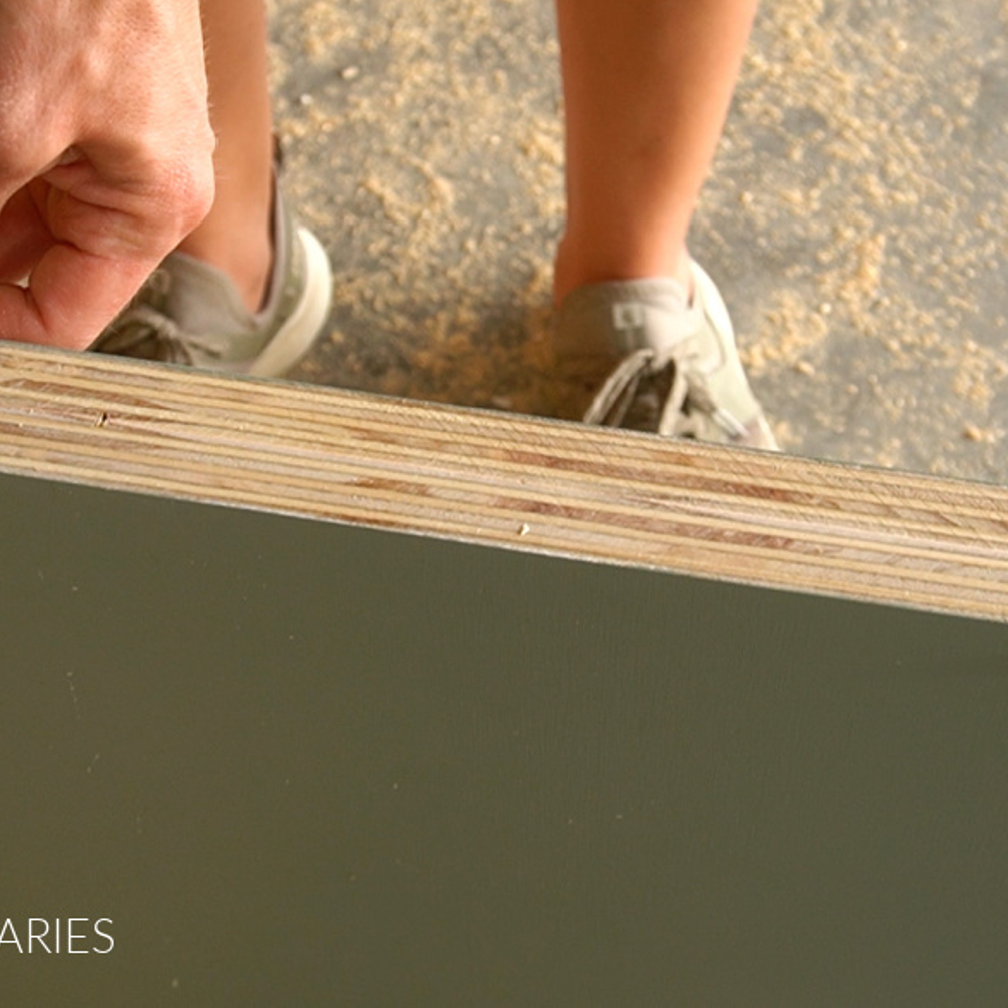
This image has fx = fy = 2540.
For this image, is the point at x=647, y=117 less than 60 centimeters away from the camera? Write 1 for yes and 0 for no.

0

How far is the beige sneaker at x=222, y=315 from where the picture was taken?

119.8 centimeters.

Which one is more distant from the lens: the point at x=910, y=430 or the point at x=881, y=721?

The point at x=910, y=430.

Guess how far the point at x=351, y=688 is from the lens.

72.1 centimeters.

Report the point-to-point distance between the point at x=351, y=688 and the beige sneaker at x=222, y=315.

50.5 centimeters.

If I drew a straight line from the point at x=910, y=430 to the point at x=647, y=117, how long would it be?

24.6 centimeters.

